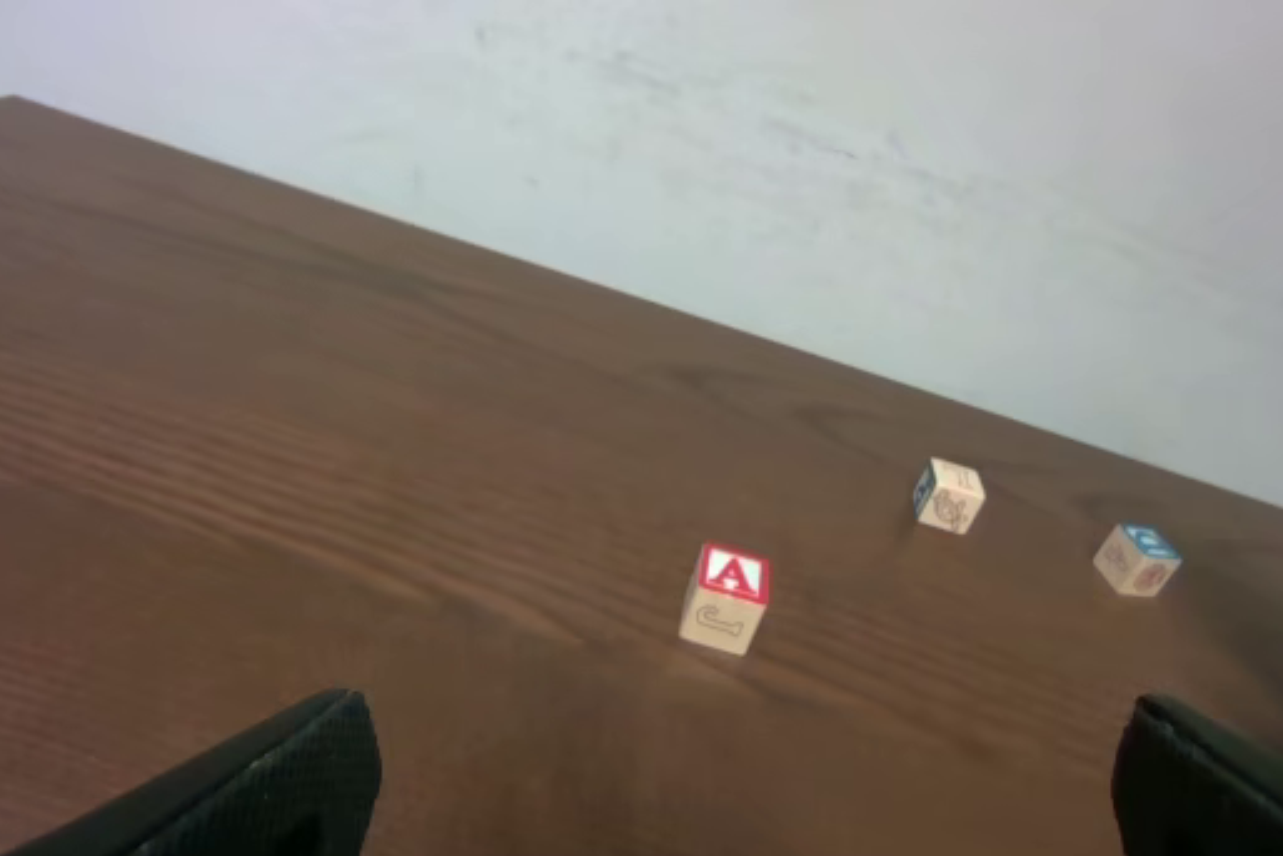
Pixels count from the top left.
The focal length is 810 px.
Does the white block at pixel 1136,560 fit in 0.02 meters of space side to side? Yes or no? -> no
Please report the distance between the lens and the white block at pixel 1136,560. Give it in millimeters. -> 464 millimeters
